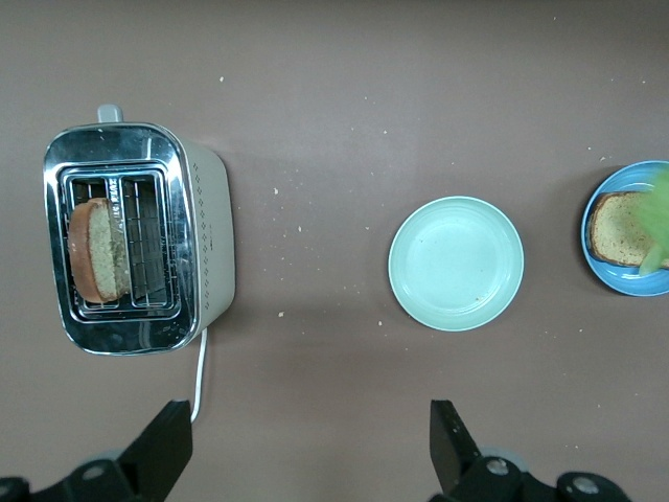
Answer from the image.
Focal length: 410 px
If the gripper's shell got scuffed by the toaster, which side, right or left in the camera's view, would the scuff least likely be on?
Right
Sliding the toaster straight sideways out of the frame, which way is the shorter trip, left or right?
Left
